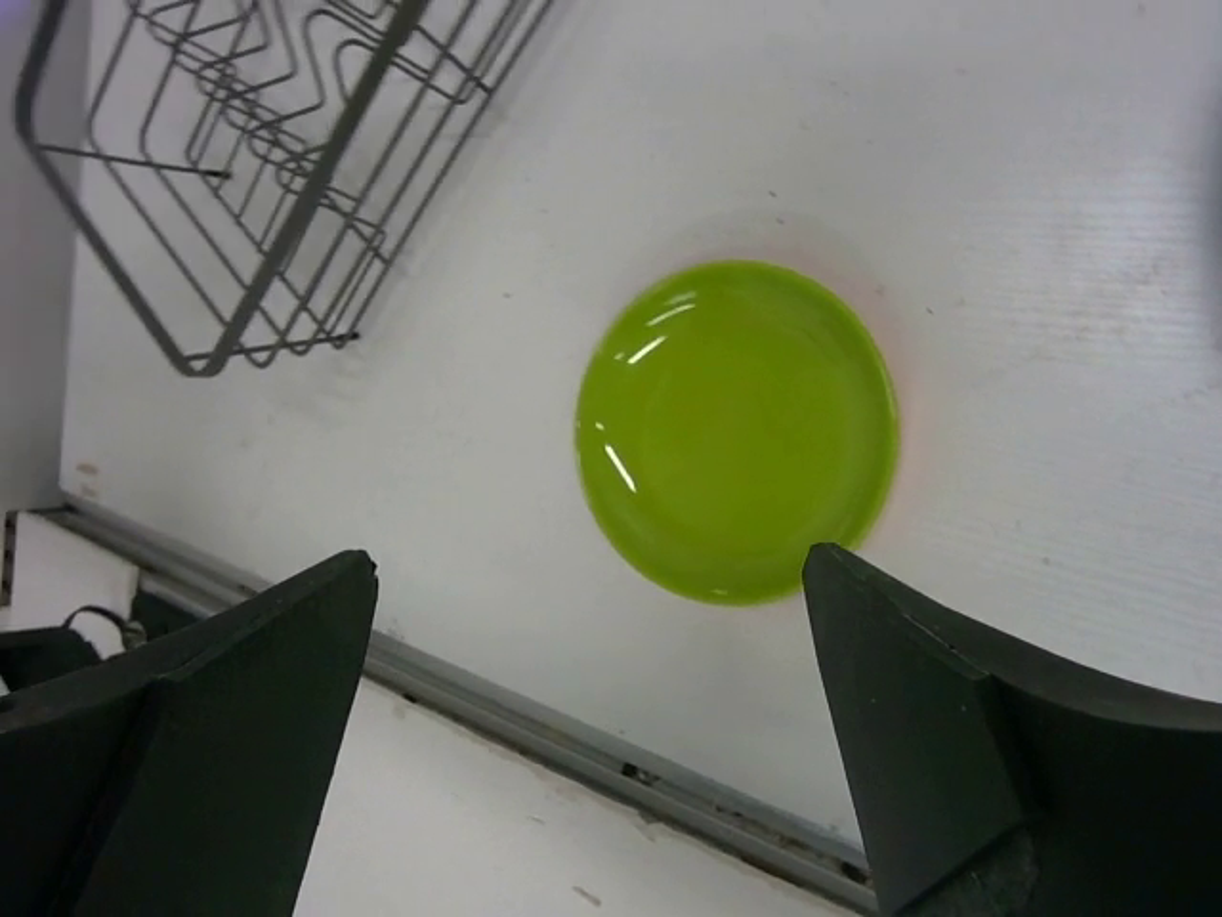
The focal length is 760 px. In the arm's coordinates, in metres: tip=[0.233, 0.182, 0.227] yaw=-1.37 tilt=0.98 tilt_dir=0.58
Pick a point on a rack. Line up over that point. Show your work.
Rack: pixel (273, 142)
Spot straight below the gripper: (825, 509)
Error right in the image ~ -0.330 m
Error up in the image ~ 0.223 m
Image right, in the arm's axes = (cos(yaw), sin(yaw)) = (cos(-1.37), sin(-1.37)) = (0.199, -0.980)
Image up, in the arm's axes = (-sin(yaw), cos(yaw)) = (0.980, 0.199)
Move = error right * image right + error up * image up = -0.330 * (0.199, -0.980) + 0.223 * (0.980, 0.199) = (0.153, 0.368) m
Target = tip + move = (0.233, 0.182) + (0.153, 0.368) = (0.386, 0.550) m
Length of the move = sqrt(0.153**2 + 0.368**2) = 0.399 m
Lined up already (within 0.02 m)? 0.399 >= 0.02, so no
